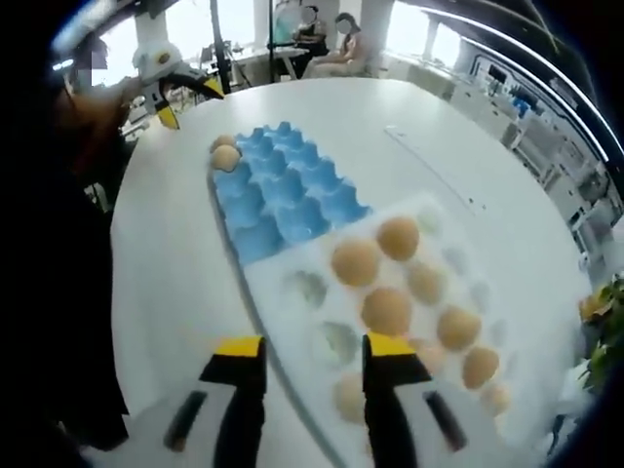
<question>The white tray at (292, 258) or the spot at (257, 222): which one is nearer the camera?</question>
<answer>white tray at (292, 258)</answer>
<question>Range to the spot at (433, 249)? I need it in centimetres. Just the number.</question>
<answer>18.5</answer>
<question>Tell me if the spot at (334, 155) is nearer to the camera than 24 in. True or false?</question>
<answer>true</answer>
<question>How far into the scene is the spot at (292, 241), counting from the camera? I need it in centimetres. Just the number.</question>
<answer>18.3</answer>
